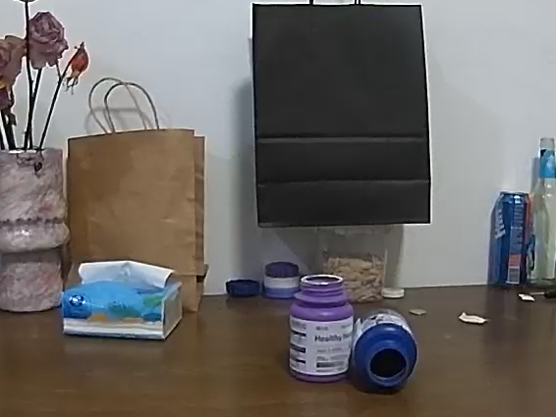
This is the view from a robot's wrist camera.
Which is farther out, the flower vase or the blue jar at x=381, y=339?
flower vase
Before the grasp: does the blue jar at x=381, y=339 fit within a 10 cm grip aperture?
Yes
